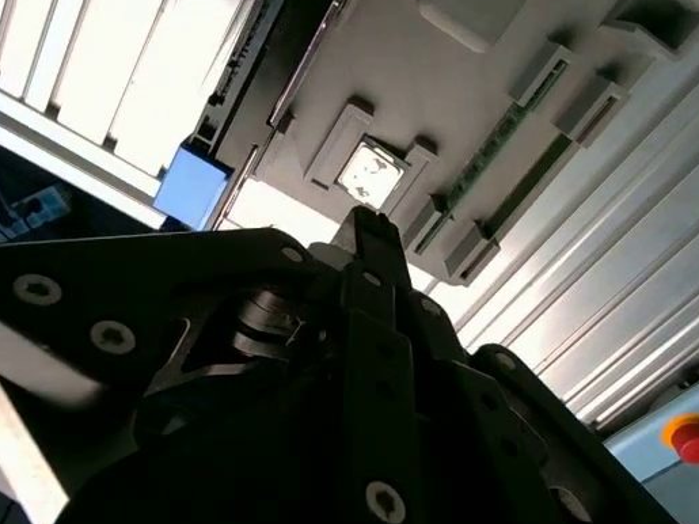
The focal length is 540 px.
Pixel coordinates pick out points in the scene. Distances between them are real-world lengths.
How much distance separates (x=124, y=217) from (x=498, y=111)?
1.120 meters

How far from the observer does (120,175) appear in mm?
357

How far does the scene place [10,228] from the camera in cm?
125.0

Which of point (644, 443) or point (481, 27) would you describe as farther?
point (644, 443)

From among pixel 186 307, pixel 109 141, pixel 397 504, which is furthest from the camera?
pixel 109 141

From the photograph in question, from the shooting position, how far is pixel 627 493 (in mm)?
99

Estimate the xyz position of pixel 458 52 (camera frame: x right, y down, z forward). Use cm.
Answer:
(6.1, -11.9, 31.1)

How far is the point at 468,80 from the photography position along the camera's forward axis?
1.045 ft

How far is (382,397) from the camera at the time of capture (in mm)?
85

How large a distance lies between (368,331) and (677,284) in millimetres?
374

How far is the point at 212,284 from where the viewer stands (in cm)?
9.9

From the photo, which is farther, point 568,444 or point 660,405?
point 660,405

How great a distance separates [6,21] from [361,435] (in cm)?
35.6

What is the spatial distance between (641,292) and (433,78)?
8.72 inches

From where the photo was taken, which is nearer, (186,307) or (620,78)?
(186,307)

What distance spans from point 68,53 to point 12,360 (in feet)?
1.028

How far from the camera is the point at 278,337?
0.378 feet

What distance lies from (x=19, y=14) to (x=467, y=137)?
0.911 ft

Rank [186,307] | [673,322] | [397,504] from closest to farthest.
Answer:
[397,504] < [186,307] < [673,322]

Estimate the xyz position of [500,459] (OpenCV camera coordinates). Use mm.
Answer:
(23, 30, 82)

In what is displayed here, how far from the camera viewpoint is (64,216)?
124.0 centimetres

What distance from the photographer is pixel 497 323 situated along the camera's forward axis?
412mm

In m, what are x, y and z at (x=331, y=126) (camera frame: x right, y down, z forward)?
(-0.011, -0.082, 0.331)
